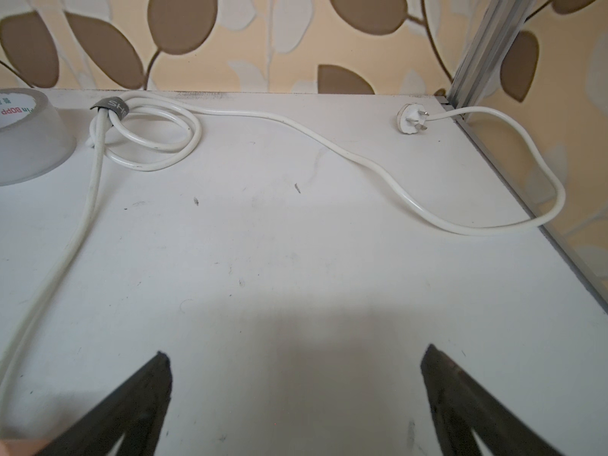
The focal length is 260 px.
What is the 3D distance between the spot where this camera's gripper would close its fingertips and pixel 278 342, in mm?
77

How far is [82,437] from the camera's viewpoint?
0.062 m

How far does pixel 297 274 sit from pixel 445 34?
418 millimetres

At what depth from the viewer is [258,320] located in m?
0.176

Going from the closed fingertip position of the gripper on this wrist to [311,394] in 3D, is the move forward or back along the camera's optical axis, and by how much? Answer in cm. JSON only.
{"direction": "forward", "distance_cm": 5.6}

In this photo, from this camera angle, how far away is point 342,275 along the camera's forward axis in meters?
0.202

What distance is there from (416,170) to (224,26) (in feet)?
1.051

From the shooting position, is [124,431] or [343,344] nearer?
[124,431]

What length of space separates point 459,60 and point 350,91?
17.3 centimetres

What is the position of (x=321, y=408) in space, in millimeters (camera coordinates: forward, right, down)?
(149, 10, 97)

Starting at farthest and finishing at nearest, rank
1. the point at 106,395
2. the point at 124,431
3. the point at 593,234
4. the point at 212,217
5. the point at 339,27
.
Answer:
the point at 339,27 > the point at 593,234 > the point at 212,217 > the point at 106,395 > the point at 124,431

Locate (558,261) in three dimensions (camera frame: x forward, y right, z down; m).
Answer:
(0.230, 0.221, 0.027)

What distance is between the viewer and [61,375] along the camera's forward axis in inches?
5.82

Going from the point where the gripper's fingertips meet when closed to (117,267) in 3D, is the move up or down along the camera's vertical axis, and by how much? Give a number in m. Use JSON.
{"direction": "up", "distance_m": 0.020}

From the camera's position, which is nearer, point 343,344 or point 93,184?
point 343,344

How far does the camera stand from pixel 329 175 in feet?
0.902

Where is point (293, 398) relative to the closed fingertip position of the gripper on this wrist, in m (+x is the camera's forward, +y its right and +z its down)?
(0.055, -0.004, 0.044)

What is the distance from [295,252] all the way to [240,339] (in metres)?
0.076

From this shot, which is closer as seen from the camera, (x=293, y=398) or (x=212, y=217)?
(x=293, y=398)

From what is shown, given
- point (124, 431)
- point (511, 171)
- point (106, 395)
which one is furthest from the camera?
point (511, 171)

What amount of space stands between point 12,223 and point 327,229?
0.902 ft

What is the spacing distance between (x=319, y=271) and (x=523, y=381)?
142mm

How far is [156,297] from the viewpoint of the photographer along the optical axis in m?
0.181

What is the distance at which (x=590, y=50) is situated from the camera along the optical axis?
0.804 ft

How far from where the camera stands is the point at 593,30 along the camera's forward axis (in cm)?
24.2

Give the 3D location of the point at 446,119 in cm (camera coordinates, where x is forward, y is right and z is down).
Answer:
(36.8, 20.1, -14.4)

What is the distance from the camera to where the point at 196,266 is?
198 mm
